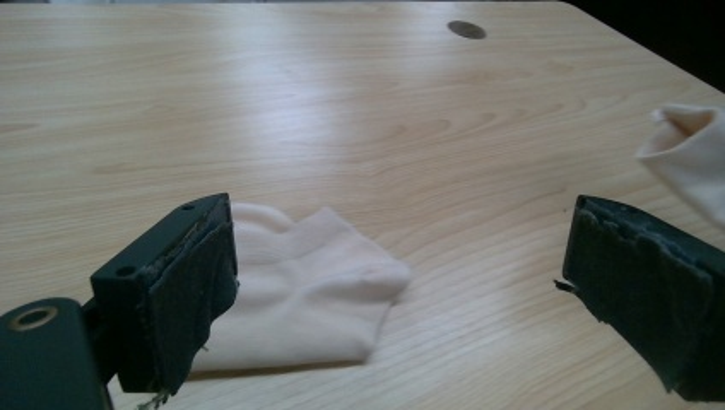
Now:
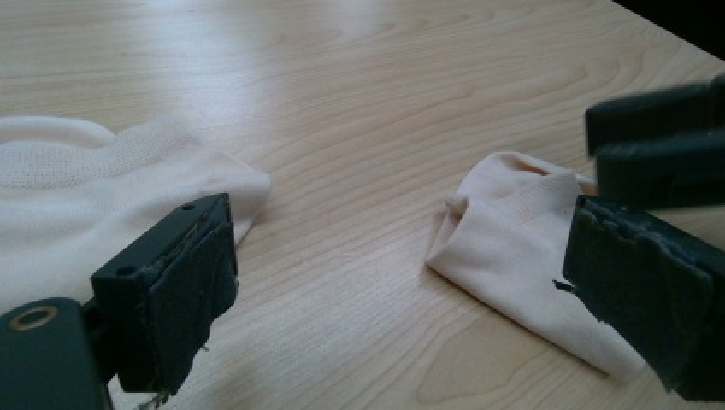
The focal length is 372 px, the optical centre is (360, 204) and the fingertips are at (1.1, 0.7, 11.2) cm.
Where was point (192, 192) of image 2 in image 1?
[353, 277]
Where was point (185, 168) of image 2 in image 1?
[341, 252]
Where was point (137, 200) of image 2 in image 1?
[314, 279]
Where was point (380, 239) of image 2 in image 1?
[489, 327]
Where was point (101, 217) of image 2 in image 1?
[291, 292]
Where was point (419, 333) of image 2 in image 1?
out of view
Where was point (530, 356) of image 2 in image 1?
out of view
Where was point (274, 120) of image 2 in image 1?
[401, 209]
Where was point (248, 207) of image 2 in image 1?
[392, 293]
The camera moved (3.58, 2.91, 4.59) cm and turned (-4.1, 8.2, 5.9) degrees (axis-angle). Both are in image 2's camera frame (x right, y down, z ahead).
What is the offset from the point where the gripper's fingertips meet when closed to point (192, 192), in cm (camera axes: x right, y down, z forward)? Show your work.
Same point in image 1: (353, 277)
Lens distortion: small
Corrected for the turn = (353, 277) rotated by (4.1, -8.2, -5.9) degrees = (306, 253)
Parallax in x = 306 - 192 = 114 px
Pixels from centre = 306 - 360 = -54 px
Depth = (focal length * move right - pixels from centre * move ahead) / parallax = (372 * 3.58 - (-54) * 4.59) / 114 = (1331.76 - (-247.86)) / 114 = 1579.62 / 114 = 13.9 cm
Right of the camera = (x - centre x) * depth / focal length = (192 - 360) * 13.9 / 372 = -6.3 cm
Down from the camera = (y - centre y) * depth / focal length = (192 - 204) * 13.9 / 372 = -0.4 cm
Offset = (right, down, depth) - fingertips = (-6.3, -0.4, 13.9) - (1.1, 0.7, 11.2) = (-7.4, -1.1, 2.7) cm
Is that point where the fingertips would close? no
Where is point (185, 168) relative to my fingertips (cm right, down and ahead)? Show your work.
Same point in image 1: (341, 252)
Lens distortion: small
Corrected for the turn = (341, 252) rotated by (4.1, -8.2, -5.9) degrees = (291, 230)
Parallax in x = 291 - 185 = 106 px
Pixels from centre = 291 - 360 = -69 px
Depth = (focal length * move right - pixels from centre * move ahead) / parallax = (372 * 3.58 - (-69) * 4.59) / 106 = (1331.76 - (-316.71)) / 106 = 1648.47 / 106 = 15.6 cm
Right of the camera = (x - centre x) * depth / focal length = (185 - 360) * 15.6 / 372 = -7.3 cm
Down from the camera = (y - centre y) * depth / focal length = (168 - 204) * 15.6 / 372 = -1.5 cm
Offset = (right, down, depth) - fingertips = (-7.3, -1.5, 15.6) - (1.1, 0.7, 11.2) = (-8.4, -2.2, 4.4) cm
Is that point where the fingertips would close? no
